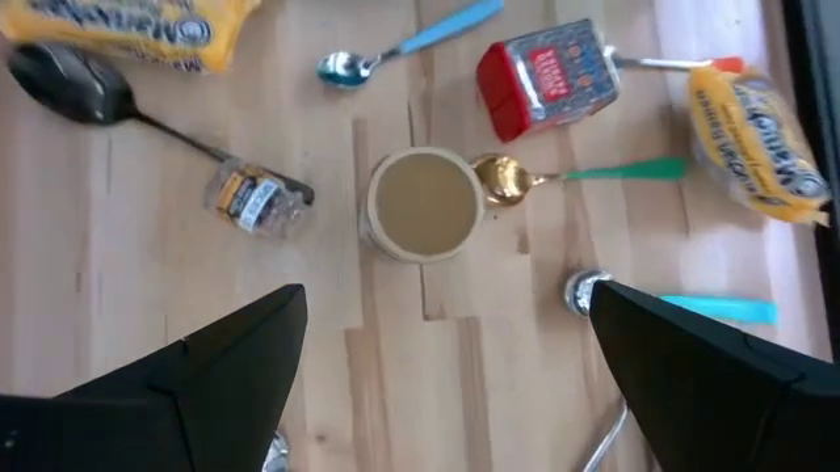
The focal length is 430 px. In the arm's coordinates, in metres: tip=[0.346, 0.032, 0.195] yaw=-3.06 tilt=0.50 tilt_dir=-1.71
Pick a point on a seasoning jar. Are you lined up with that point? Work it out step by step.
Seasoning jar: at (250, 197)
Spot straight below the gripper: (400, 293)
Error right in the image ≈ -0.097 m
Error up in the image ≈ 0.060 m
Image right, in the arm's axes = (cos(yaw), sin(yaw)) = (cos(-3.06), sin(-3.06)) = (-0.997, -0.082)
Image up, in the arm's axes = (-sin(yaw), cos(yaw)) = (0.082, -0.997)
Move = error right × image right + error up × image up = -0.097 × (-0.997, -0.082) + 0.060 × (0.082, -0.997) = (0.102, -0.052) m
New position = tip + move = (0.346, 0.032) + (0.102, -0.052) = (0.448, -0.020) m
Length of the move = √(0.102² + (-0.052)²) = 0.114 m
Lined up (within 0.02 m)? 0.114 ≥ 0.02, so no
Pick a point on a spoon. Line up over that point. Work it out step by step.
Spoon: at (345, 67)
Spot straight below the gripper: (400, 293)
Error right in the image ≈ -0.042 m
Error up in the image ≈ 0.162 m
Image right, in the arm's axes = (cos(yaw), sin(yaw)) = (cos(-3.06), sin(-3.06)) = (-0.997, -0.082)
Image up, in the arm's axes = (-sin(yaw), cos(yaw)) = (0.082, -0.997)
Move = error right × image right + error up × image up = -0.042 × (-0.997, -0.082) + 0.162 × (0.082, -0.997) = (0.055, -0.158) m
New position = tip + move = (0.346, 0.032) + (0.055, -0.158) = (0.401, -0.126) m
Length of the move = √(0.055² + (-0.158)²) = 0.167 m
Lined up to begin with (within 0.02 m)? 0.167 ≥ 0.02, so no
